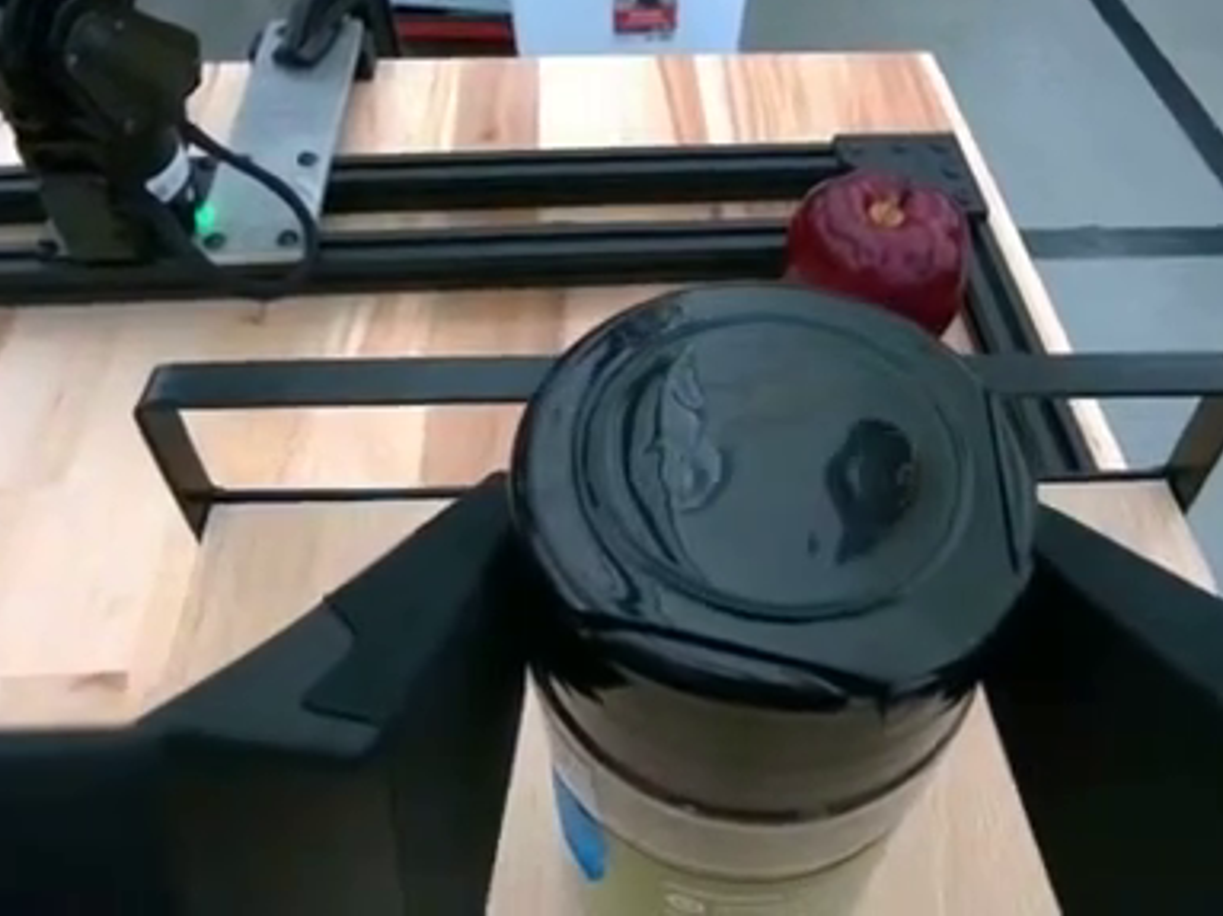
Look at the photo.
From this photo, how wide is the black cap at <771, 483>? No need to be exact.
Approx. 4 centimetres
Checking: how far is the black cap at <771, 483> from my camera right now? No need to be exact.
Approx. 8 centimetres
